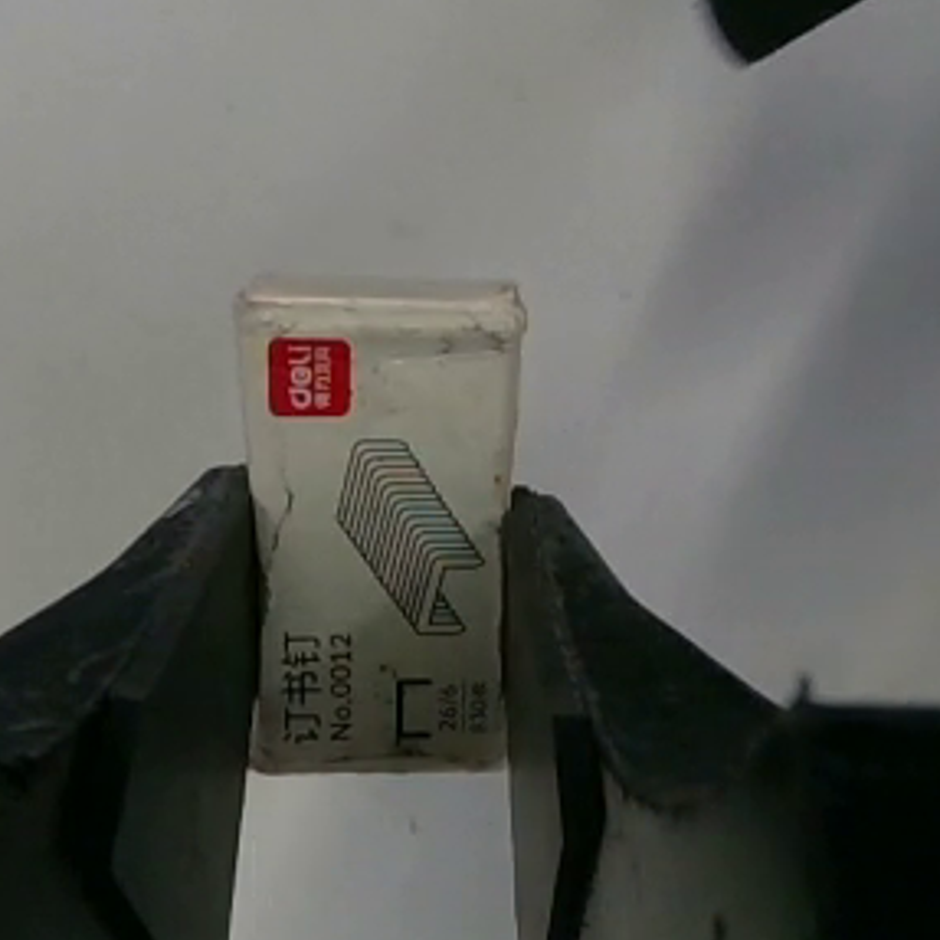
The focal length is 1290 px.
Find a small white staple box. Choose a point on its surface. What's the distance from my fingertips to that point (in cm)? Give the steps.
Where the fingertips would meet: at (383, 519), depth ≈ 14.9 cm
Small white staple box: at (381, 381), depth ≈ 13.3 cm
Forward = object depth - fingertip depth = 13.3 - 14.9 = -1.6 cm
Right of the fingertips ≈ 0.0 cm
Down from the fingertips ≈ -1.6 cm
Straight-line distance = sqrt(forward^2 + right^2 + down^2) = sqrt((-1.6)^2 + 0.0^2 + (-1.6)^2) = 2.3 cm
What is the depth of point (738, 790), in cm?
3.3
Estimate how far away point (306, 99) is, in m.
0.355
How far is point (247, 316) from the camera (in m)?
0.131
